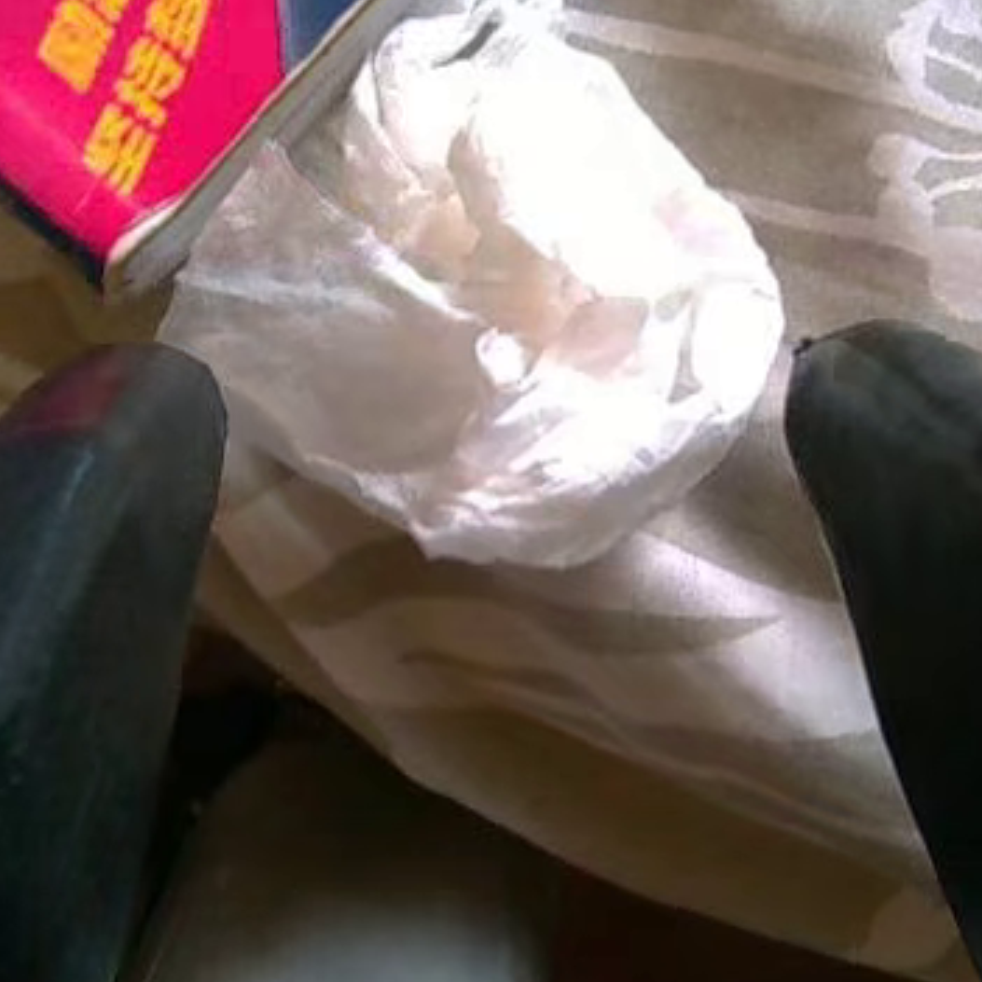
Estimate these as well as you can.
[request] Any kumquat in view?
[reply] No.
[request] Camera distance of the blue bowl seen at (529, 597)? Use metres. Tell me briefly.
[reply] I don't see a blue bowl.
[request] Locate the crumpled white tissue with one point.
[reply] (499, 337)
